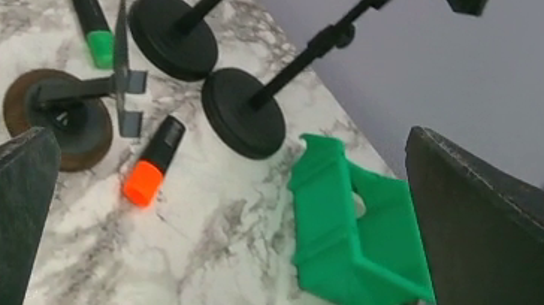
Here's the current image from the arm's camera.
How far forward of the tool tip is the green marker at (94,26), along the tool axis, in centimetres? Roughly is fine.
30
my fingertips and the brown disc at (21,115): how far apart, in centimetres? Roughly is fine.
35
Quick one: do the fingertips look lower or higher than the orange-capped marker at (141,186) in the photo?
higher
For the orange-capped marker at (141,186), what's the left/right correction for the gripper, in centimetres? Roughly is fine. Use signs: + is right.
-9
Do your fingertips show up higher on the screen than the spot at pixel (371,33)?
no
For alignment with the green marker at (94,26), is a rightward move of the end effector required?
no
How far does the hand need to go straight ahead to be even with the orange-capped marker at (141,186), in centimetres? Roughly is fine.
15
